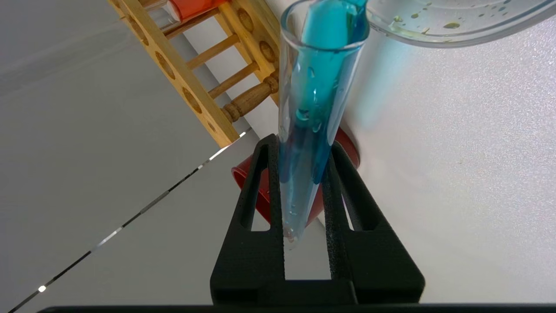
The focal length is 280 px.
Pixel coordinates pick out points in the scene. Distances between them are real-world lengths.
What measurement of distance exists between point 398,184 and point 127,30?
391mm

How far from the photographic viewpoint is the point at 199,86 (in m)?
0.189

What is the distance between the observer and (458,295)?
0.274 metres

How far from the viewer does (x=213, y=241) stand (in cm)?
41.6

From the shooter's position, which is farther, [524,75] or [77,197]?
[77,197]

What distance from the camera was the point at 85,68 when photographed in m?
0.366

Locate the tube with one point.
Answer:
(313, 87)

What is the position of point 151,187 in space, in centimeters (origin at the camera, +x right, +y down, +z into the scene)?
(-17.3, 4.6, 38.9)

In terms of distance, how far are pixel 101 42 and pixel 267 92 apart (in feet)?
0.949

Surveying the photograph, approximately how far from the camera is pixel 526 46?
10.8 cm

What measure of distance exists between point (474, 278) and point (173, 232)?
0.353 m

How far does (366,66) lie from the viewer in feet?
0.582

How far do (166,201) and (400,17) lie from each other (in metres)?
0.374

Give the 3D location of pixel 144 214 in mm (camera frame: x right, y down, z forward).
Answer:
(-181, 83, 385)

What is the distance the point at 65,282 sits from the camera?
1.159ft

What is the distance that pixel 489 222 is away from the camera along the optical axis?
0.593ft

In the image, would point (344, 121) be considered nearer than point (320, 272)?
Yes

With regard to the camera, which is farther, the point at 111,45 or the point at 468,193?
the point at 111,45
